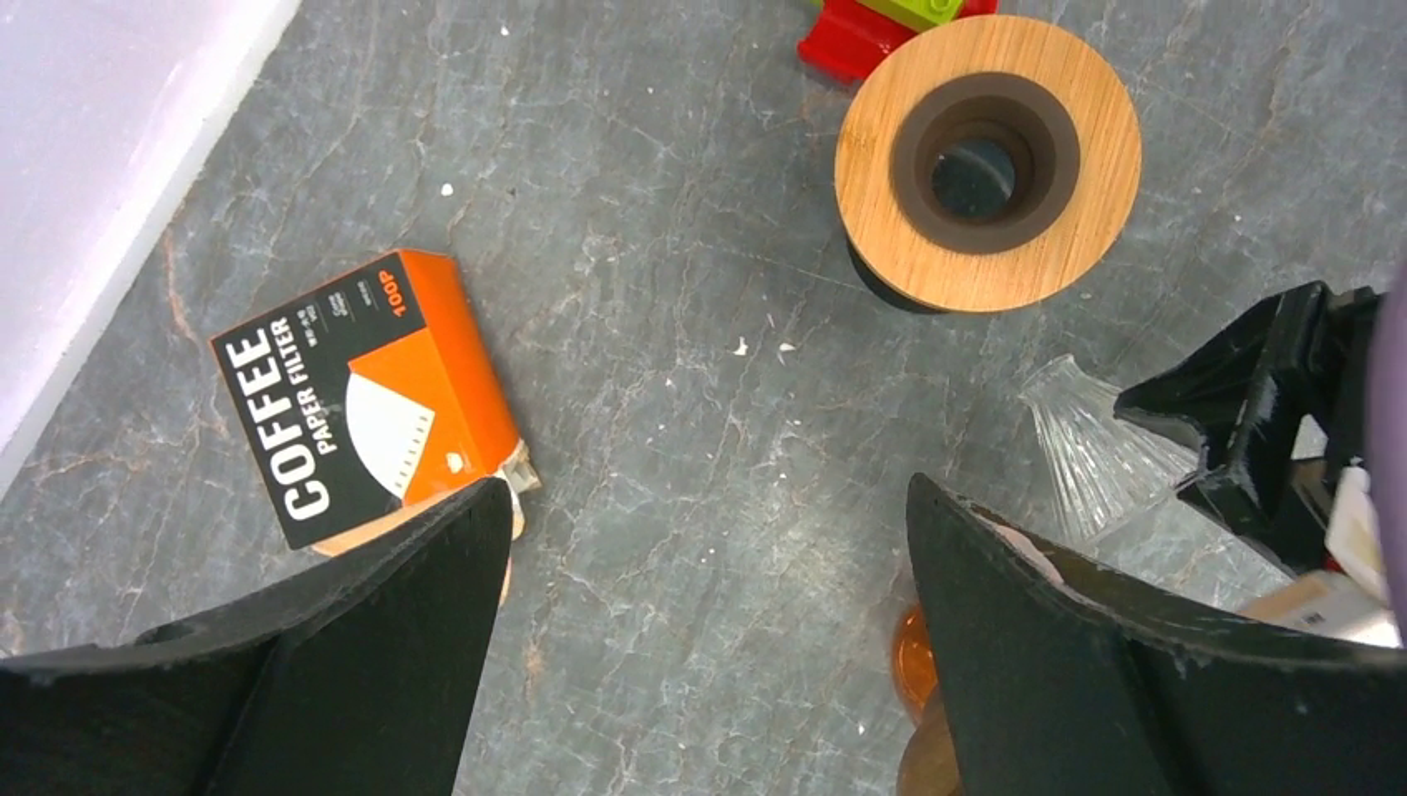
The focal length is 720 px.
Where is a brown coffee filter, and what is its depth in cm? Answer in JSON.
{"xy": [994, 82], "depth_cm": 24.0}
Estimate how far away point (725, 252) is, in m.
0.41
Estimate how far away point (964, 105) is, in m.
0.24
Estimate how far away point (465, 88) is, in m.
0.42
